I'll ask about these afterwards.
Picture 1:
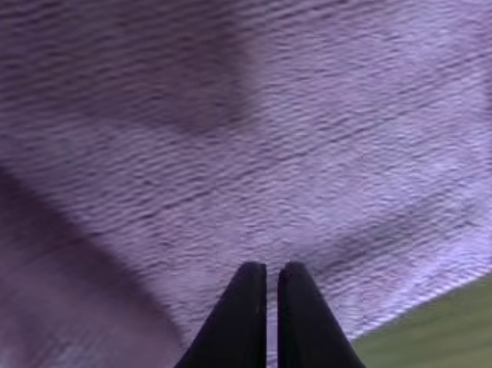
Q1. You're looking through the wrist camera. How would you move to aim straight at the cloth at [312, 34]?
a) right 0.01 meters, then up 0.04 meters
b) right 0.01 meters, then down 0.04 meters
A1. a

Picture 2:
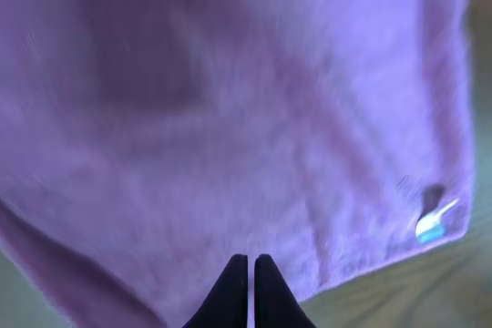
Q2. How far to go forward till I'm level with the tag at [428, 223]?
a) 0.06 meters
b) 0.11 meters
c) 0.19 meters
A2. b

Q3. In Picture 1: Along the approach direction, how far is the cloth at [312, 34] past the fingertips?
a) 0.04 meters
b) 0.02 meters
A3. a

